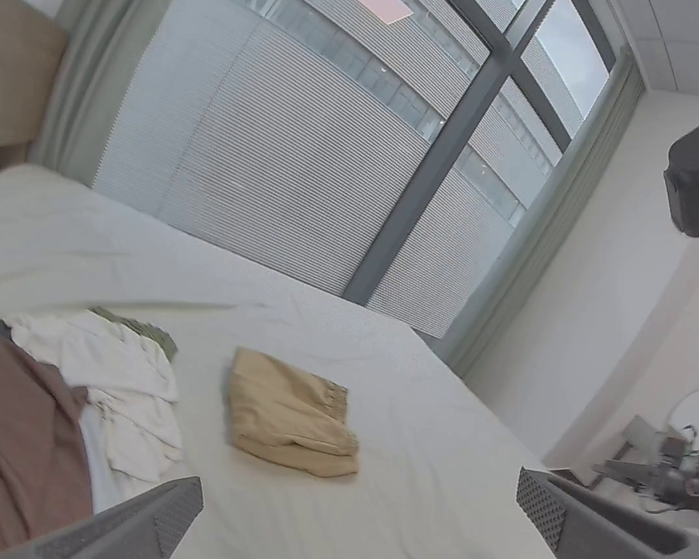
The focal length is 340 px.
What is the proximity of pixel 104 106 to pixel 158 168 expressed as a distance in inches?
12.94

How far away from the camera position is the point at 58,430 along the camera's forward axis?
274 mm

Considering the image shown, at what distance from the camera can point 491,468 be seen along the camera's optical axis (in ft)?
2.67

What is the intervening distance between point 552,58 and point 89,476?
8.778ft

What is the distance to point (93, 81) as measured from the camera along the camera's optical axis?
878mm

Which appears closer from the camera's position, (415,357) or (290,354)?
(290,354)

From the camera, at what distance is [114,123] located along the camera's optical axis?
1.00 meters

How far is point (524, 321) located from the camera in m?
2.09

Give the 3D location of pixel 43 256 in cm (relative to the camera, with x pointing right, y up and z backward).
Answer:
(-63.6, 6.3, -55.4)

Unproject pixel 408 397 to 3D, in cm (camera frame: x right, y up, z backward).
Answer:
(18.0, -35.8, -97.8)

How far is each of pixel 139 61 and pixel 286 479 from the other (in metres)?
1.33

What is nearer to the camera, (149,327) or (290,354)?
(149,327)

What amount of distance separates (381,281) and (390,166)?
0.60 metres

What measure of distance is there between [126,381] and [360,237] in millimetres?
1462

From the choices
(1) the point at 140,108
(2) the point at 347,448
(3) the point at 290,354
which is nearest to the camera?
(2) the point at 347,448

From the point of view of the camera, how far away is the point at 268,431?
1.541 feet

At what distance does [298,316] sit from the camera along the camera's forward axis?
43.68 inches

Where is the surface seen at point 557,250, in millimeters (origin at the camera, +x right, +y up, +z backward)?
(1417, 220, -2079)

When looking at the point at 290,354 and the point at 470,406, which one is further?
the point at 470,406

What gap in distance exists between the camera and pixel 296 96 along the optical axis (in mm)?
1357

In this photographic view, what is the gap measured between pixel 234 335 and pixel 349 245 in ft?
3.53

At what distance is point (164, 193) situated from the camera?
1.27 m

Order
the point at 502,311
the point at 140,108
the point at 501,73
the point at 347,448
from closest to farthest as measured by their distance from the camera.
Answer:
the point at 347,448
the point at 140,108
the point at 501,73
the point at 502,311
